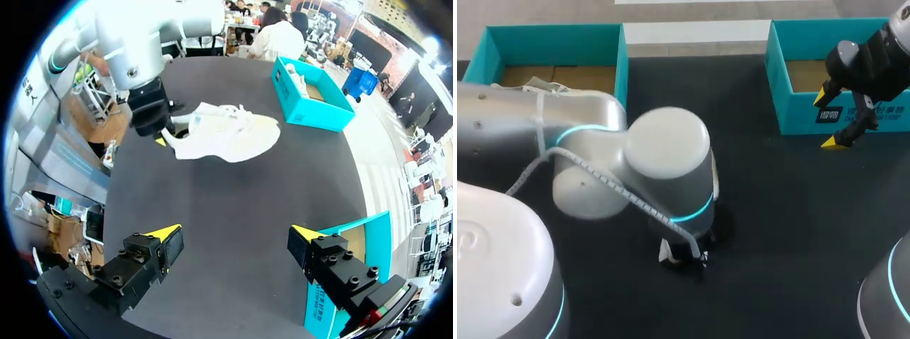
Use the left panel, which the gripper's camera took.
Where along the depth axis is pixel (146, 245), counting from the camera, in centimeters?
6.1 cm
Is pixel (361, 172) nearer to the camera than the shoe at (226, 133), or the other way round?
the shoe at (226, 133)
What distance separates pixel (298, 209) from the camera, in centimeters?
41.3 cm
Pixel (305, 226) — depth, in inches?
15.5 in
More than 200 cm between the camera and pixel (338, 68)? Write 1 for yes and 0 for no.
1
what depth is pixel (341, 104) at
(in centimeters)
51.9 cm
